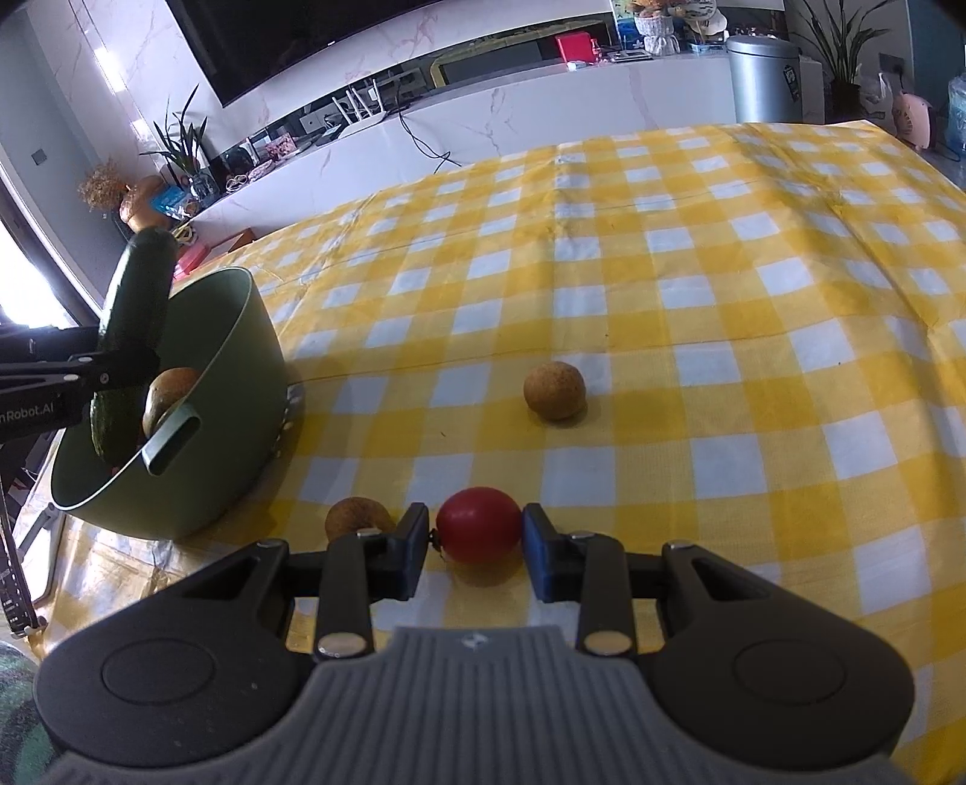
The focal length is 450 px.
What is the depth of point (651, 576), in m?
0.08
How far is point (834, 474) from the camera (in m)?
0.14
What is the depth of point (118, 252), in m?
2.01
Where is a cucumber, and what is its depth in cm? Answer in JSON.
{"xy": [130, 339], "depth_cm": 17.7}
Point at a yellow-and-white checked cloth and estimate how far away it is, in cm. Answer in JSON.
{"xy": [724, 301], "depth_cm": 21.6}
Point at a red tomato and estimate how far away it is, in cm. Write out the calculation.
Position in the image: (480, 526)
Edges: (478, 487), (478, 564)
Size in pixels = 564 - 487 = 77 px
True size ≈ 2.6 cm
Depth = focal length · true size / size in pixels = 450 · 2.6 / 77 = 15.2 cm
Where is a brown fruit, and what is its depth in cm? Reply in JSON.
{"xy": [357, 515], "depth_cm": 18.1}
